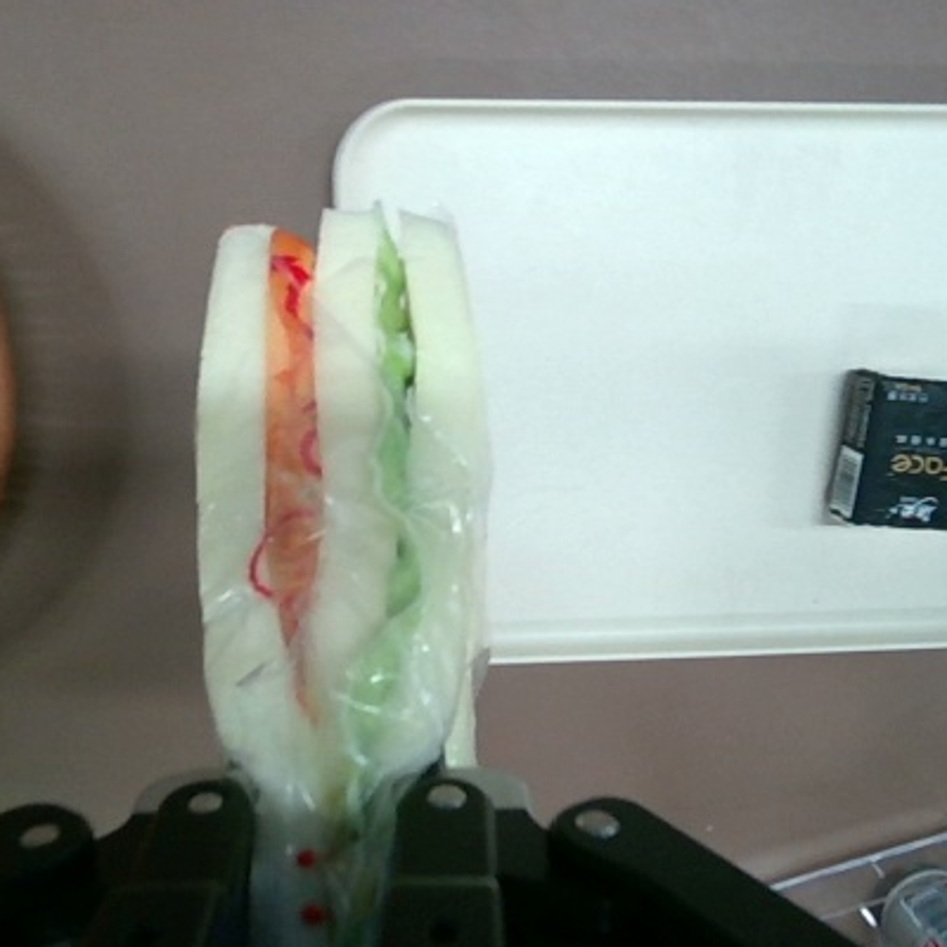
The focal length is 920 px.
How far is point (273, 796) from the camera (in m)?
0.124
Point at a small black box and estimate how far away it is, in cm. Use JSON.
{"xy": [905, 443], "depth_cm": 43.1}
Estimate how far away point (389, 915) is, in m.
0.088
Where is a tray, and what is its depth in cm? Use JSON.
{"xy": [690, 266], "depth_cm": 43.3}
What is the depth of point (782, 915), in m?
0.094
